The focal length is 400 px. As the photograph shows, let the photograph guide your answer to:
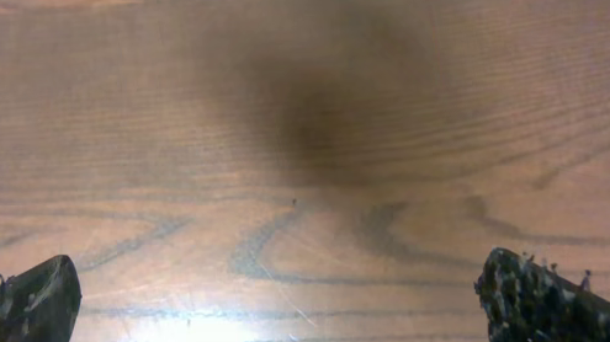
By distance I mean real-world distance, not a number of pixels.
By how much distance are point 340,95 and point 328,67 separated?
0.083ft

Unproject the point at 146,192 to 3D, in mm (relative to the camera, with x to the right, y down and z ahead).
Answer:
(-116, 16, 285)

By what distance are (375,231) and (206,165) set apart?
0.432 feet

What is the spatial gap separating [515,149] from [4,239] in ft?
1.254

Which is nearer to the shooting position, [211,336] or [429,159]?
[211,336]

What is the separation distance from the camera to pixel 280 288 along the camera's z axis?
282 millimetres

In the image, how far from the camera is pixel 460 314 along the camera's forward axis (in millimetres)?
291

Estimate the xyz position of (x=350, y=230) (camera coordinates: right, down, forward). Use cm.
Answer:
(3.2, 4.3, 29.4)

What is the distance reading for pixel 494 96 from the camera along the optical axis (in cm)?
32.1

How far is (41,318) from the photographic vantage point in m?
0.074

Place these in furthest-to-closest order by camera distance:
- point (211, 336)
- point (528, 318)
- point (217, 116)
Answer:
point (217, 116), point (211, 336), point (528, 318)

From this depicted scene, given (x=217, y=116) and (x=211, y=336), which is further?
(x=217, y=116)

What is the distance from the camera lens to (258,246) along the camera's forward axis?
286mm

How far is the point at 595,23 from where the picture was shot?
34.0 cm

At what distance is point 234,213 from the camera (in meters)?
0.288

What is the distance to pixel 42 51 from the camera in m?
0.295

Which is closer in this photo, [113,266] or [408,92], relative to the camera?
[113,266]

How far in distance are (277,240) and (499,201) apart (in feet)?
0.542

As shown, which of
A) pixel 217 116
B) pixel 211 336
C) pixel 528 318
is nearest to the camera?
pixel 528 318

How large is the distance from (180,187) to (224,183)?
3.3cm

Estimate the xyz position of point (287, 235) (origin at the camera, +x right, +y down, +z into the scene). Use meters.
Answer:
(-0.013, 0.046, 0.289)

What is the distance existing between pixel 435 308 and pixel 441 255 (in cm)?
3.6

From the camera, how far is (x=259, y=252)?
28.5 cm
